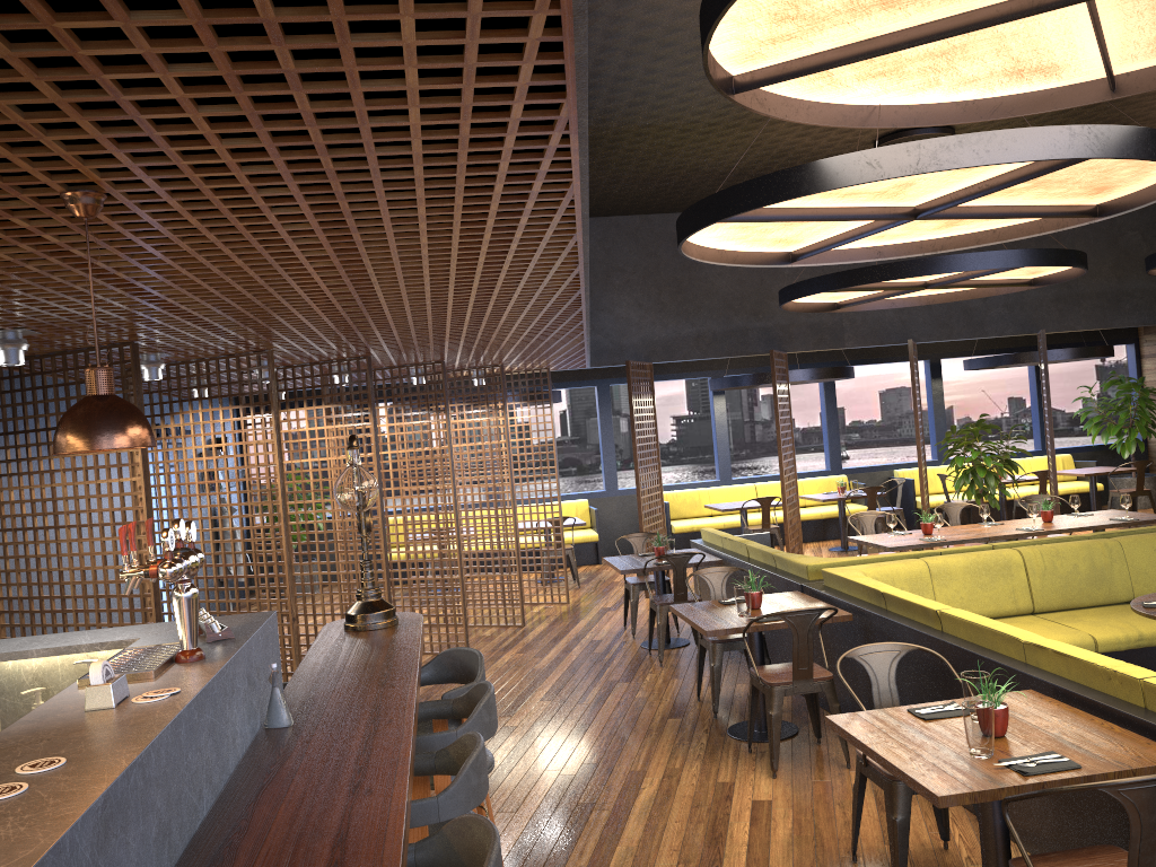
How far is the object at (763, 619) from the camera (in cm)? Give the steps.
Opposite edges: (745, 620), (781, 618)
Actual span ~ 21.2 cm
Span in the image = sqrt((781 - 745)**2 + (620 - 618)**2) = 36 px
Focal length ~ 1000 px
Distance = focal length * actual span / span in the image = 1000 * 21.2 / 36 = 588.9 cm
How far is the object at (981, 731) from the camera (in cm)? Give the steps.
Opposite edges: (977, 695), (979, 758)
Actual span ~ 21.3 cm
Span in the image = sqrt((979 - 977)**2 + (758 - 695)**2) = 63 px
Distance = focal length * actual span / span in the image = 1000 * 21.3 / 63 = 338.1 cm
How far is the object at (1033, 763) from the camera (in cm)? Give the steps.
Opposite edges: (995, 763), (1081, 767)
Actual span ~ 28.1 cm
Span in the image = sqrt((1081 - 995)**2 + (767 - 763)**2) = 86 px
Distance = focal length * actual span / span in the image = 1000 * 28.1 / 86 = 326.7 cm
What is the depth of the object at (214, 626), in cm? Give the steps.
Opposite edges: (198, 610), (233, 638)
Actual span ~ 14.5 cm
Span in the image = sqrt((233 - 198)**2 + (638 - 610)**2) = 45 px
Distance = focal length * actual span / span in the image = 1000 * 14.5 / 45 = 322.2 cm
